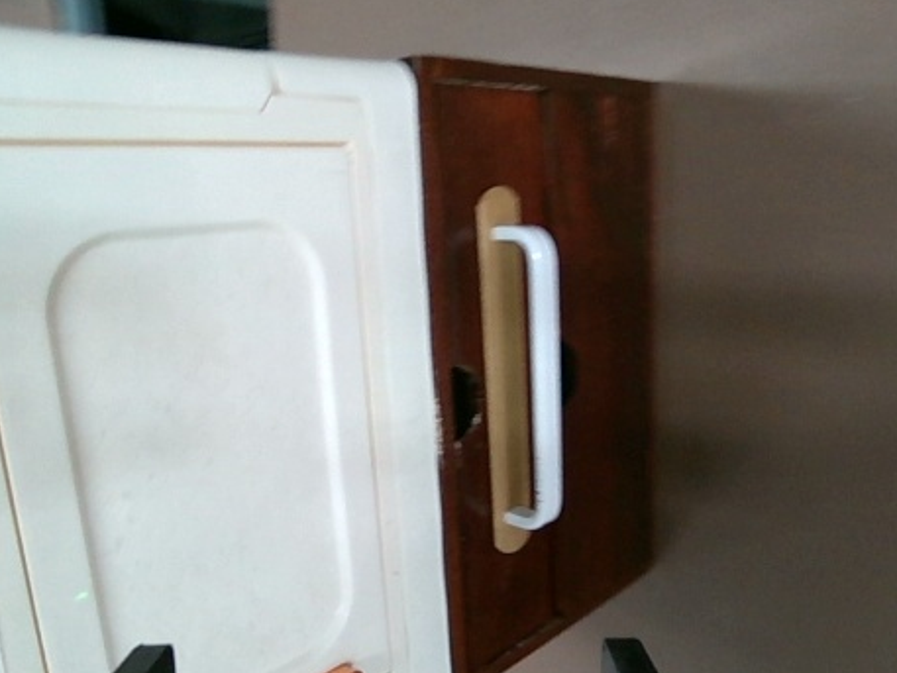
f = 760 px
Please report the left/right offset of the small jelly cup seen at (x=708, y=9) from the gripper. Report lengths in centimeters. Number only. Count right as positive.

not in the image

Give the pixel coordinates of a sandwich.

not in frame

is the gripper right of the white U-shaped bar handle seen at (x=534, y=375)
(yes/no)

no

